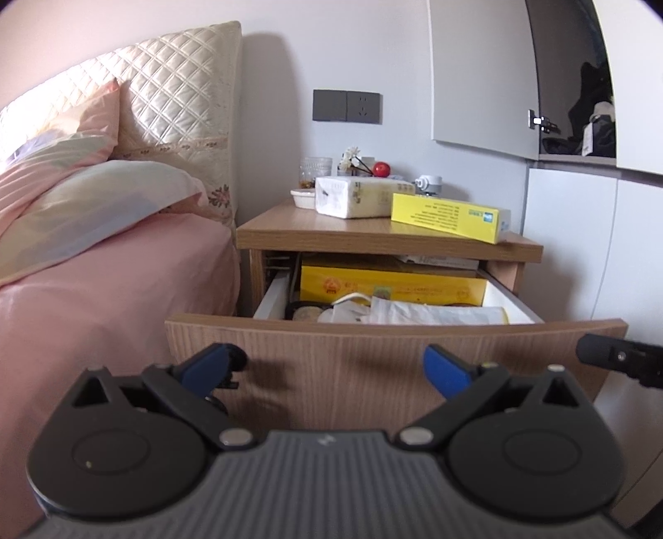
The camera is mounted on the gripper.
the tissue pack @ (356,197) camera distance - 42 cm
farther from lens, the pink bed @ (103,270) or the spot at pixel (408,296) - the spot at pixel (408,296)
the large yellow box @ (394,286) camera depth - 41 cm
Distance (the tissue pack @ (356,197), the pink bed @ (103,270)) - 34 cm
the white plastic bag @ (414,313) range from camera - 38 cm
